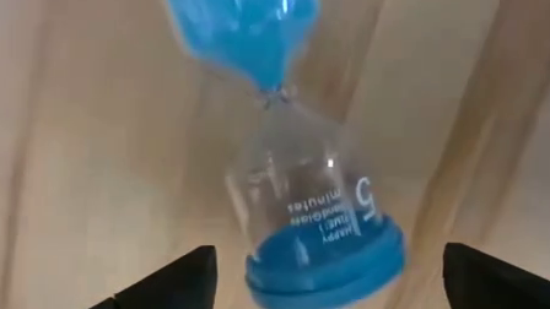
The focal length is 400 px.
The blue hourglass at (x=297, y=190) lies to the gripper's left.
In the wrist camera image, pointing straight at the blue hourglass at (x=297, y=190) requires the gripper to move up.
